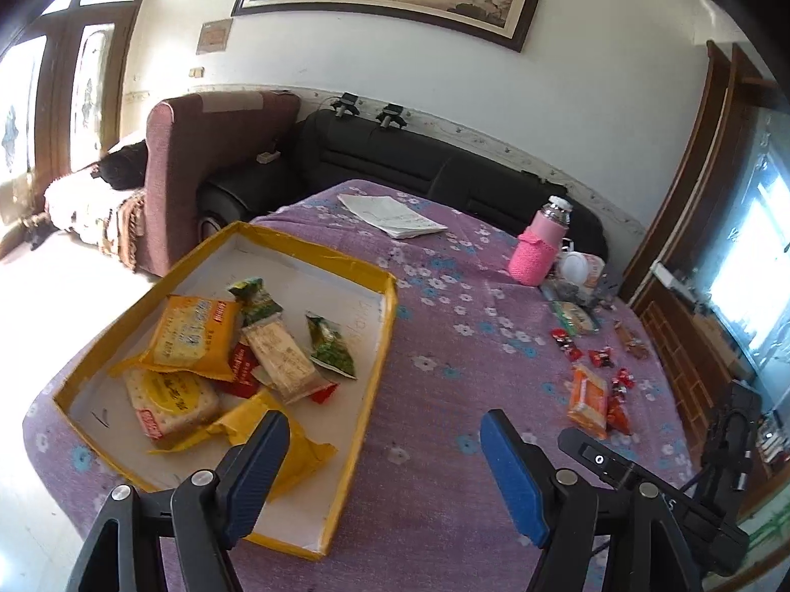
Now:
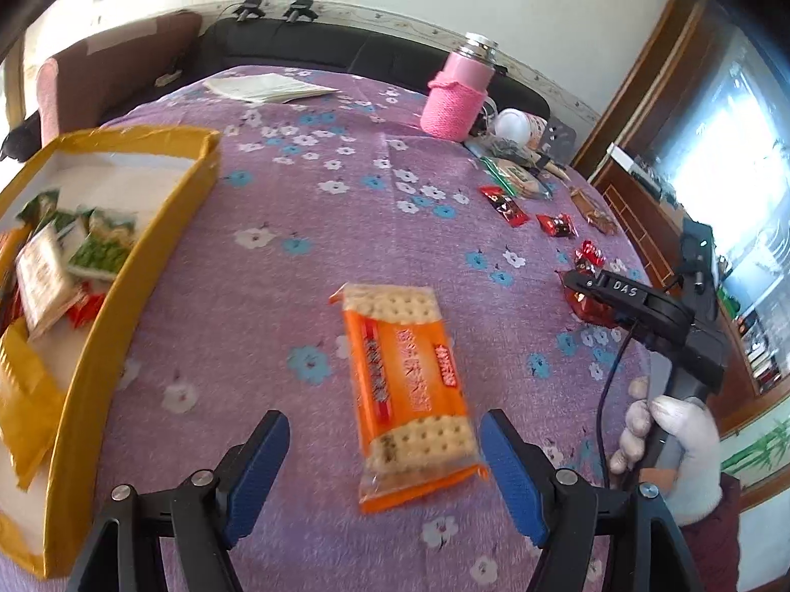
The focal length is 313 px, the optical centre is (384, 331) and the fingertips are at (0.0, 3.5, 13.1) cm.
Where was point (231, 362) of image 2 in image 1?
[424, 439]
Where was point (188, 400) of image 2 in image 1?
[403, 457]
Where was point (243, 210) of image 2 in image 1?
[413, 341]
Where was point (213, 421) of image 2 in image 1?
[419, 470]
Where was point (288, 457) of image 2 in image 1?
[458, 492]
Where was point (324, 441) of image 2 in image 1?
[475, 485]
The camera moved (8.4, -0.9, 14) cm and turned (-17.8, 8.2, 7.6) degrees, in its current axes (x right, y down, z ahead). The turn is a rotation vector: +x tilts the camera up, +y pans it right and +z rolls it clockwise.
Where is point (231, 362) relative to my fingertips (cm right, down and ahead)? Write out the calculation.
Same point in image 1: (424, 439)
Lens distortion: too large to triangulate
Depth: about 14.8 cm
Right of the camera: about -7.9 cm
Down from the camera: about 1.6 cm
Offset = (right, down, depth) - fingertips = (-7.9, 1.6, 14.8) - (0.0, 3.5, 13.1) = (-7.9, -1.9, 1.7) cm
Would closing now pinch that exact spot? no
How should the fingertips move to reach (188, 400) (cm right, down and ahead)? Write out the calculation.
Same point in image 1: (403, 457)
Lens distortion: too large to triangulate
Depth: about 12.9 cm
Right of the camera: about -9.6 cm
Down from the camera: about 3.4 cm
Offset = (right, down, depth) - fingertips = (-9.6, 3.4, 12.9) - (0.0, 3.5, 13.1) = (-9.6, -0.1, -0.2) cm
Would closing now pinch that exact spot? no
